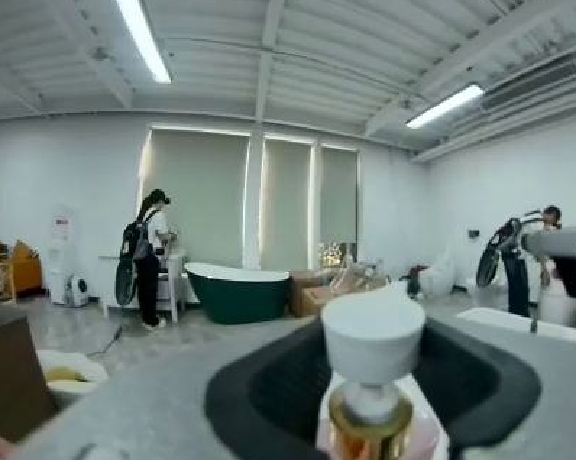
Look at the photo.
(1) How far back from the spot at pixel (295, 33) is the spot at pixel (390, 187) along the optical axis?
Solution: 2.05 meters.
(2) Less than 5 meters from the camera: is that where the spot at pixel (335, 112) is? (yes/no)
Solution: Yes.
(3) depth from camera for the spot at pixel (455, 126)
Solution: 2.76 meters.
(4) How far is the spot at pixel (534, 128) from me, looking through this camera?
Solution: 1.55 meters.
(5) Of the spot at pixel (432, 19) and the spot at pixel (196, 129), which sits deeper in the scene?
Solution: The spot at pixel (196, 129).
